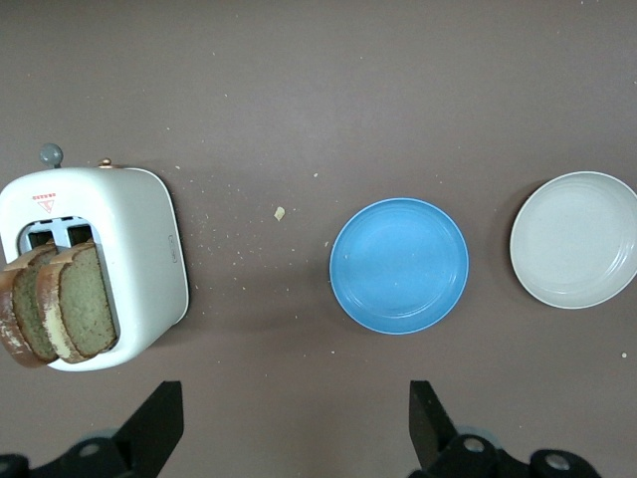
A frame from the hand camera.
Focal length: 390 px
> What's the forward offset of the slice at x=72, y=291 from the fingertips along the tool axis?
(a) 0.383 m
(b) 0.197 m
(b) 0.197 m
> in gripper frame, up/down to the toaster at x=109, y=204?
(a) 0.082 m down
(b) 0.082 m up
(b) 0.082 m up
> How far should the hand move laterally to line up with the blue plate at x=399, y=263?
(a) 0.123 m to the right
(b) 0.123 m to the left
(a) 0.123 m to the right
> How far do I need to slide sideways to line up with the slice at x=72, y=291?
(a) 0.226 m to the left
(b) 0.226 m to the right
(a) 0.226 m to the left
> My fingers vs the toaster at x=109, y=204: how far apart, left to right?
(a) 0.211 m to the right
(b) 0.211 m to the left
(b) 0.211 m to the left
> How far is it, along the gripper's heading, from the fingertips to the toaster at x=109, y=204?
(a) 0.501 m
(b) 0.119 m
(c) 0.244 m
(c) 0.244 m
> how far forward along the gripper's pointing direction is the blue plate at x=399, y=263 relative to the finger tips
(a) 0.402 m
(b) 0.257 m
(a) 0.402 m
